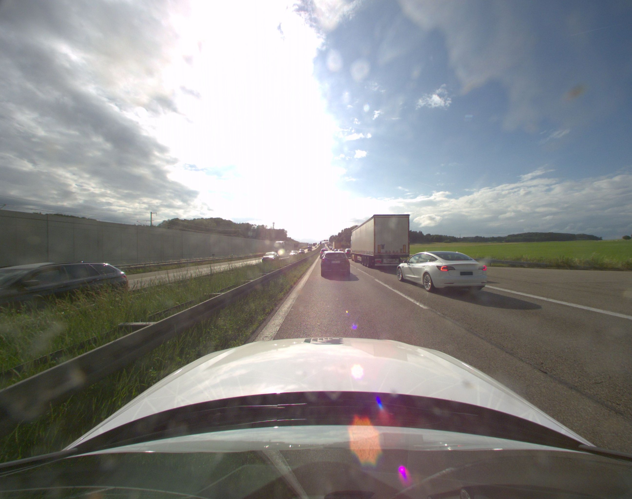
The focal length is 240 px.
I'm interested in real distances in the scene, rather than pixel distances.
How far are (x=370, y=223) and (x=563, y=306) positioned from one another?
12.2 metres

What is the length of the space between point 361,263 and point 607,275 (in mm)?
16783

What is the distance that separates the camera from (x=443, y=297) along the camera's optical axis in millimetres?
7409

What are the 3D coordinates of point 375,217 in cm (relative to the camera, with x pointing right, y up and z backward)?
(398, 222, -1718)

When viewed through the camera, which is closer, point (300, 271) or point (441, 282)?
point (441, 282)

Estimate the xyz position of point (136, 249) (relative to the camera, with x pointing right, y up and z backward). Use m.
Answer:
(-24.32, -0.23, -31.25)

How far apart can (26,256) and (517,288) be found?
110 feet

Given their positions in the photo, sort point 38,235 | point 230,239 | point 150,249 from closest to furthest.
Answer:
point 38,235
point 150,249
point 230,239

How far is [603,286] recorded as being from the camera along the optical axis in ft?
29.5

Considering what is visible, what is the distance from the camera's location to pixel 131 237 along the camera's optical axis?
30.5 meters

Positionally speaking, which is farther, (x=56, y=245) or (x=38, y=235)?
(x=56, y=245)

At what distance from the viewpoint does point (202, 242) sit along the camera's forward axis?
158 ft

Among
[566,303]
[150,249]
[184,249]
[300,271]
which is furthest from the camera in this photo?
[184,249]

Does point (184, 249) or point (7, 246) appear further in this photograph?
point (184, 249)

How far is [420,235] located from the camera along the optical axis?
54.8 feet

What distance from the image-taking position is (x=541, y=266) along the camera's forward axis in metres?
18.0

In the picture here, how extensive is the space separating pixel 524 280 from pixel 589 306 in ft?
17.1

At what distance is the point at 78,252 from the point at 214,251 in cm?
2977

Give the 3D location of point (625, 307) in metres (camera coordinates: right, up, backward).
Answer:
(7.44, -1.44, -5.77)

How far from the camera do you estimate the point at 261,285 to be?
23.8ft

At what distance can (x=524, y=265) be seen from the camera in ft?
62.1

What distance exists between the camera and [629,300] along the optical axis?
650 cm

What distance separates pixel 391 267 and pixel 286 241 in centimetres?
4728
